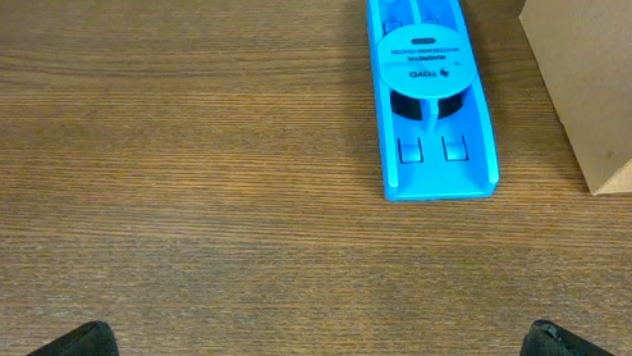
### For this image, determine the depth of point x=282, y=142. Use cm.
Its depth is about 22.7 cm.

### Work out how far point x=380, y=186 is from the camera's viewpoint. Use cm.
21.0 cm, roughly.

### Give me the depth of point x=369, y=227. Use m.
0.199 m or so.

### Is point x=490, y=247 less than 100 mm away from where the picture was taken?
No

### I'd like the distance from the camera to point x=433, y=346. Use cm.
Looks like 17.0 cm.

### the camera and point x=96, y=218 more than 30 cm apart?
No

